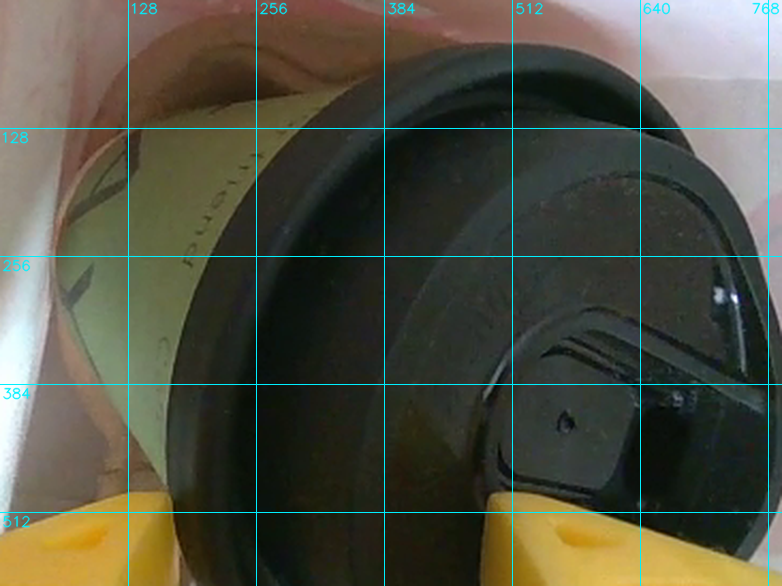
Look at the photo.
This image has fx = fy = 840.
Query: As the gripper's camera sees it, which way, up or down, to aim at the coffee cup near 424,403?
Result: up
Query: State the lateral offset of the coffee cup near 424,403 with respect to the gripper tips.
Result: right by 10 millimeters
